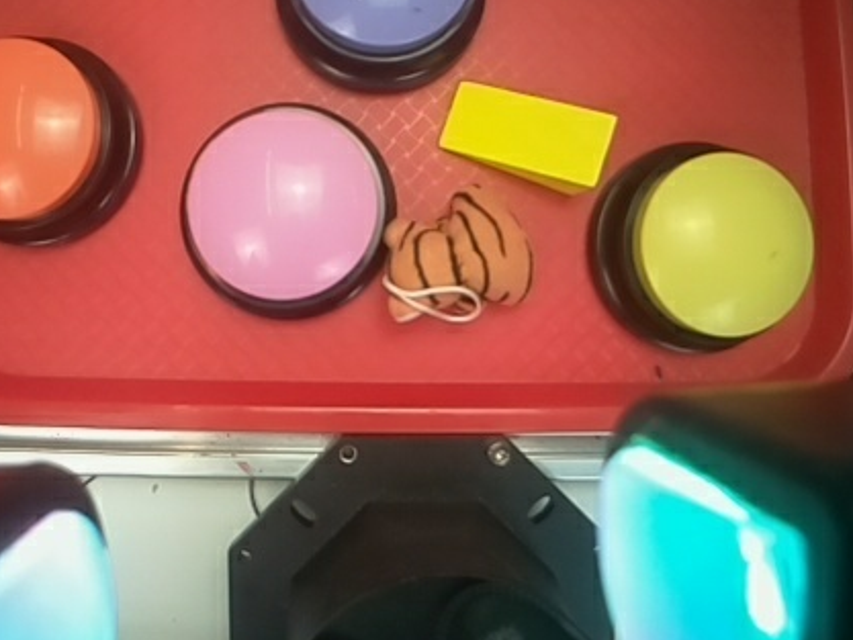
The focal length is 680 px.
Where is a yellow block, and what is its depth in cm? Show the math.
Location: (530, 138)
Opposite edges: (447, 118), (606, 157)
Size in pixels = √((606 − 447)² + (157 − 118)²) = 164 px
Physical size ≈ 6.7 cm
Depth = focal length × physical size / size in pixels = 680 × 6.7 / 164 = 27.8 cm
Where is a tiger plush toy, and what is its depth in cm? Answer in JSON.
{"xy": [459, 254], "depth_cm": 25.9}
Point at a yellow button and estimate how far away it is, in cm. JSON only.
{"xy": [721, 244], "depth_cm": 25.9}
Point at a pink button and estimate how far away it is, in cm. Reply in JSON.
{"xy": [289, 203], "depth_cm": 26.1}
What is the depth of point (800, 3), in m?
0.303
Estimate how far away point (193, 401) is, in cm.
28.5
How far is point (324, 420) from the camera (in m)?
0.284
